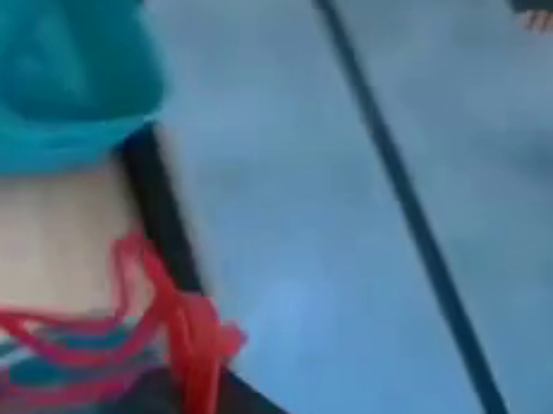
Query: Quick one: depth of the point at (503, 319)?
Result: 189 cm
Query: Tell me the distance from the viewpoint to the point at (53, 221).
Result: 39 cm
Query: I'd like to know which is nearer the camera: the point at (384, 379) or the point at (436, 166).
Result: The point at (384, 379)
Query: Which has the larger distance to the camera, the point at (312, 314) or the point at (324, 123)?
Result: The point at (324, 123)
